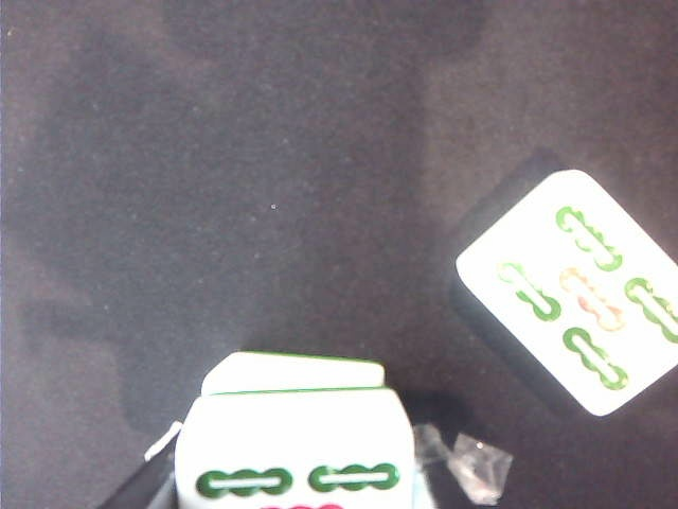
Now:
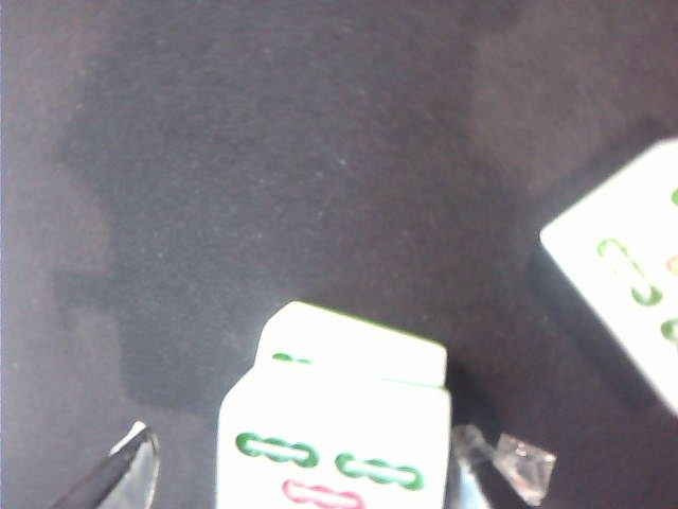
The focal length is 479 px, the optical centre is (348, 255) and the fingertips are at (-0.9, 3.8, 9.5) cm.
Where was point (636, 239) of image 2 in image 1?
[531, 261]
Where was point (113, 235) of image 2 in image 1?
[60, 290]
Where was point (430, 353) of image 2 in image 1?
[371, 372]
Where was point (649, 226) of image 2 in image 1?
[541, 249]
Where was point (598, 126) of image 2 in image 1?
[497, 162]
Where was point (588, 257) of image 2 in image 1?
[492, 280]
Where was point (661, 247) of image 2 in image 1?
[553, 267]
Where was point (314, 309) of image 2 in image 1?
[257, 355]
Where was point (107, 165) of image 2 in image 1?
[49, 224]
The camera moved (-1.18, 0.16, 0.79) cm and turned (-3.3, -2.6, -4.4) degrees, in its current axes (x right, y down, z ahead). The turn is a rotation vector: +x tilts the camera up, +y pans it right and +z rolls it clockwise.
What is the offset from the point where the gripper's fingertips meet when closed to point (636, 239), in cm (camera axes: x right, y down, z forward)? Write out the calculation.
Same point in image 1: (531, 261)
Lens distortion: small
Without the rotation = (531, 261) rotated by (3.3, 2.6, 4.4) degrees = (556, 248)
Shift in x = 556 - 636 = -80 px
Pixels from centre = 556 - 348 = 208 px
Depth = (focal length * move right - pixels from centre * move ahead) / shift = (479 * (-1.18) - 208 * 0.79) / (-80) = (-565.22 - 164.32) / (-80) = -729.54 / (-80) = 9.1 cm
Right of the camera = (x - centre x) * depth / focal length = (636 - 348) * 9.1 / 479 = 5.5 cm
Down from the camera = (y - centre y) * depth / focal length = (239 - 255) * 9.1 / 479 = -0.3 cm
Offset = (right, down, depth) - fingertips = (5.5, -0.3, 9.1) - (-0.9, 3.8, 9.5) = (6.4, -4.1, -0.4) cm
Between the fingers? no
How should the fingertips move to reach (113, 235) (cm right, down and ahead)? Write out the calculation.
Same point in image 1: (60, 290)
Lens distortion: small
Without the rotation = (60, 290) rotated by (3.3, 2.6, 4.4) degrees = (88, 241)
Shift in x = 88 - 113 = -25 px
Pixels from centre = 88 - 348 = -260 px
Depth = (focal length * move right - pixels from centre * move ahead) / shift = (479 * (-1.18) - (-260) * 0.79) / (-25) = (-565.22 - (-205.4)) / (-25) = -359.82 / (-25) = 14.4 cm
Right of the camera = (x - centre x) * depth / focal length = (113 - 348) * 14.4 / 479 = -7.1 cm
Down from the camera = (y - centre y) * depth / focal length = (235 - 255) * 14.4 / 479 = -0.6 cm
Offset = (right, down, depth) - fingertips = (-7.1, -0.6, 14.4) - (-0.9, 3.8, 9.5) = (-6.2, -4.4, 4.9) cm
Between the fingers? no
